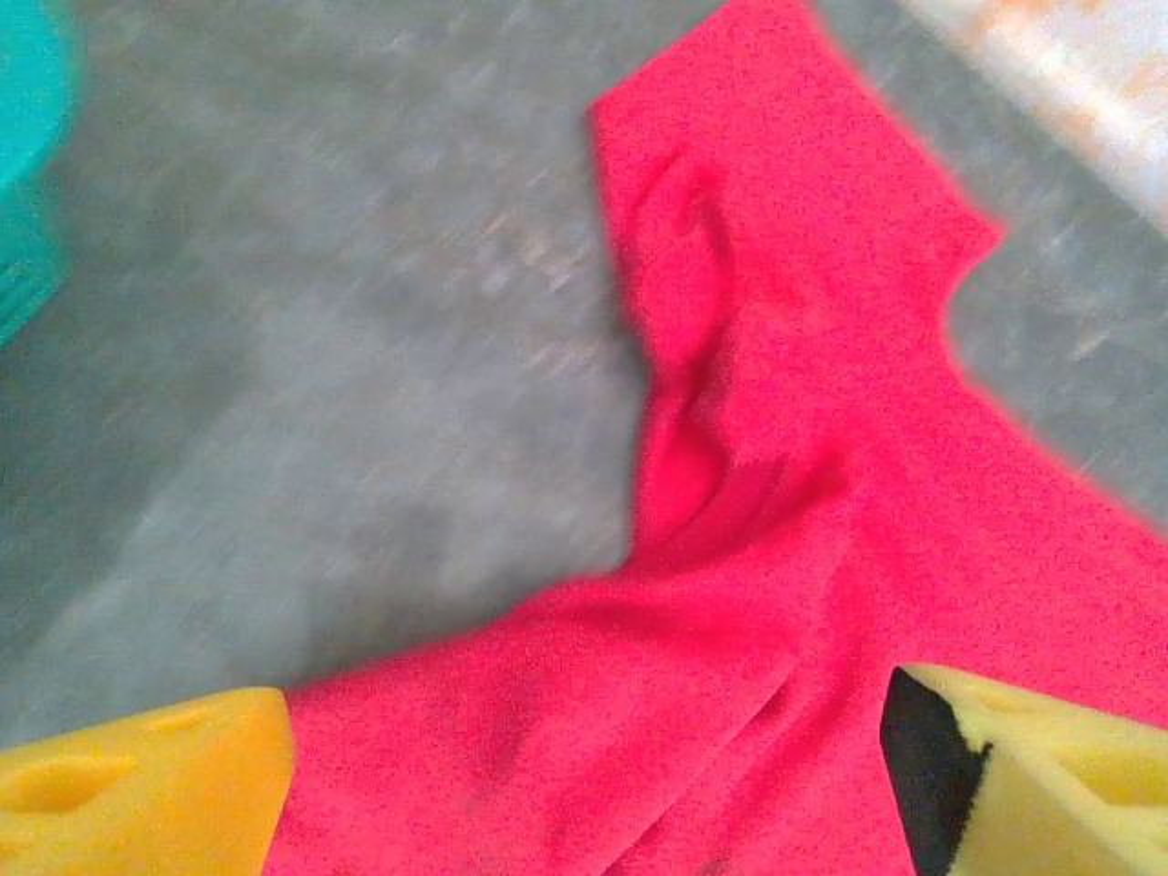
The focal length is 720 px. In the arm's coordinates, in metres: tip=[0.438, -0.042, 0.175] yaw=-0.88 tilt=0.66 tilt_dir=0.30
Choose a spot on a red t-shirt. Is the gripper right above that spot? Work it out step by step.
Red t-shirt: pixel (849, 521)
Going straight down, the gripper lands at: (459, 609)
Error right in the picture ≈ 0.132 m
Error up in the picture ≈ 0.028 m
Picture right, in the arm's axes = (cos(yaw), sin(yaw)) = (cos(-0.88), sin(-0.88)) = (0.637, -0.771)
Picture up, in the arm's axes = (-sin(yaw), cos(yaw)) = (0.771, 0.637)
Move = error right × picture right + error up × picture up = 0.132 × (0.637, -0.771) + 0.028 × (0.771, 0.637) = (0.106, -0.084) m
Goal = tip + move = (0.438, -0.042) + (0.106, -0.084) = (0.544, -0.126) m
Distance to move = √(0.106² + (-0.084)²) = 0.135 m
Lined up (within 0.02 m)? 0.135 ≥ 0.02, so no
